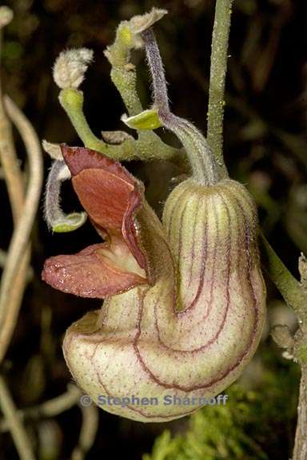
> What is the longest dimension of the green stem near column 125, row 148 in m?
0.018
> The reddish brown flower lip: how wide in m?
0.011
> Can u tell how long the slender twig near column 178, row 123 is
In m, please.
0.020
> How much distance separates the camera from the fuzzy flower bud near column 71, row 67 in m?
0.142
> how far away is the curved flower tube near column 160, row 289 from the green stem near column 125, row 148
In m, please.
0.019
